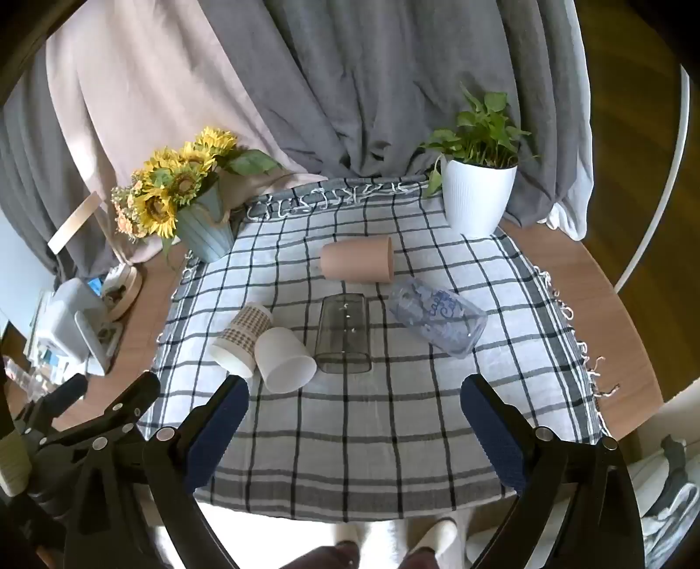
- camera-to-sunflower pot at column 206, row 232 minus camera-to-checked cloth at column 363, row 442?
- 19.8 centimetres
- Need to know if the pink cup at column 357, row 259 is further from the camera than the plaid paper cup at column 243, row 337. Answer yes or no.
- Yes
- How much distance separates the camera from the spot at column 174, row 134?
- 41.6 centimetres
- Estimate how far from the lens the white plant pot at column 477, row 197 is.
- 40.0 centimetres
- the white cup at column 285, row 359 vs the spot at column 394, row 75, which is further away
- The spot at column 394, row 75
